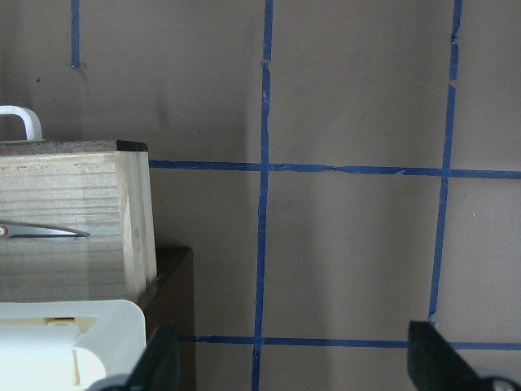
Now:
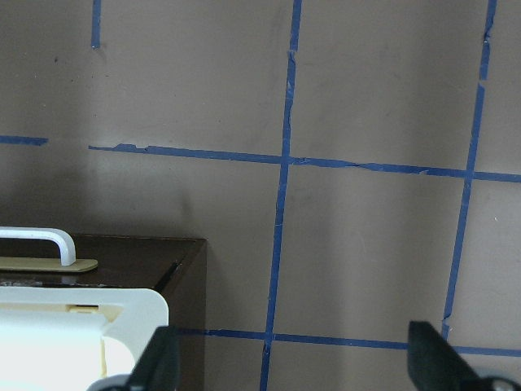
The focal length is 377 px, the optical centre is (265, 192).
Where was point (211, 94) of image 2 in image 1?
[189, 107]
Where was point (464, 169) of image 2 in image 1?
[440, 167]
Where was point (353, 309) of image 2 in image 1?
[339, 310]
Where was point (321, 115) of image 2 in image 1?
[298, 121]
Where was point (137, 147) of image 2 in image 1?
hidden
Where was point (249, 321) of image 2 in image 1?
[238, 326]
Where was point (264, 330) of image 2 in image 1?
[252, 334]
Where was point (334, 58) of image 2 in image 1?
[307, 66]
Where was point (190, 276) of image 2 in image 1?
[172, 285]
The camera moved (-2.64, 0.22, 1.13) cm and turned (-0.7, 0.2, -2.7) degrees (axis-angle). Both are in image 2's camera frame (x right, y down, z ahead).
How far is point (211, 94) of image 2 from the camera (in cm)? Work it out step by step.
In image 1: (189, 107)
Lens distortion: small
Corrected for the turn = (189, 107) rotated by (0.7, -0.2, 2.7) degrees = (192, 99)
Parallax in x = 192 − 211 = -19 px
Pixels from centre = 192 − 265 = -73 px
Depth = (focal length × move right − pixels from centre × move ahead) ÷ parallax = (377 × (-2.64) − (-73) × 1.13) ÷ (-19) = (-995.28 − (-82.49)) ÷ (-19) = -912.79 ÷ (-19) = 48.0 cm
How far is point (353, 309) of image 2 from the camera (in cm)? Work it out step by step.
In image 1: (339, 310)
Lens distortion: small
Corrected for the turn = (339, 310) rotated by (0.7, -0.2, 2.7) degrees = (332, 308)
Parallax in x = 332 − 353 = -21 px
Pixels from centre = 332 − 265 = 67 px
Depth = (focal length × move right − pixels from centre × move ahead) ÷ parallax = (377 × (-2.64) − 67 × 1.13) ÷ (-21) = (-995.28 − 75.71) ÷ (-21) = -1070.99 ÷ (-21) = 51.0 cm
